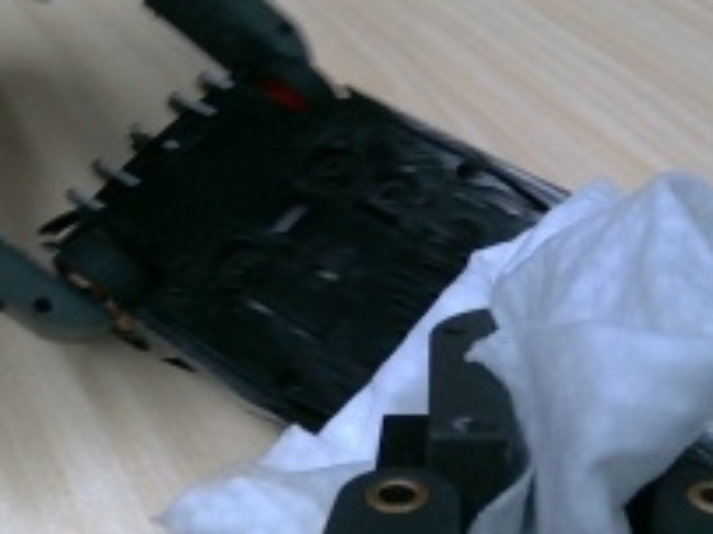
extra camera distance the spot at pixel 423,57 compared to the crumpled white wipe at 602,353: 0.156 m.
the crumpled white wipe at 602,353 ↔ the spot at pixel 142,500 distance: 0.107 m.
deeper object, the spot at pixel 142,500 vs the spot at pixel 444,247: The spot at pixel 142,500.
